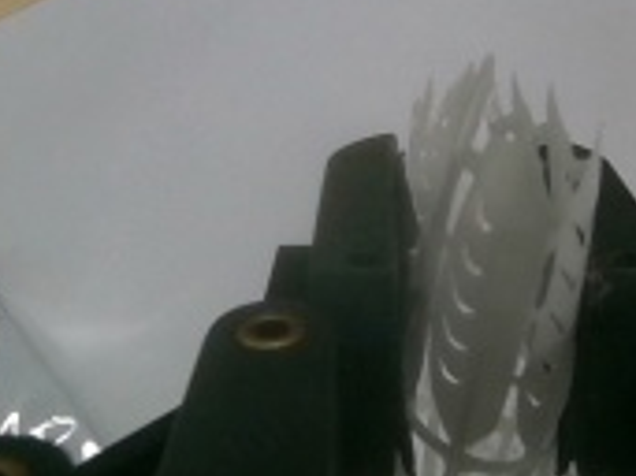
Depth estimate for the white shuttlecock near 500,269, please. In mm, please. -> Roughly 87 mm.
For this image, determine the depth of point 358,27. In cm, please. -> Roughly 43.3 cm.
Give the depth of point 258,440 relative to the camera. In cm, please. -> Roughly 6.2 cm.
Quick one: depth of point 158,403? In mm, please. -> Roughly 352 mm.
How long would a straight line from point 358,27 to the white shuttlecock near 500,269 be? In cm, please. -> Roughly 36.6 cm.
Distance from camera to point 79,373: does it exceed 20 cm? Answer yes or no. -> Yes.
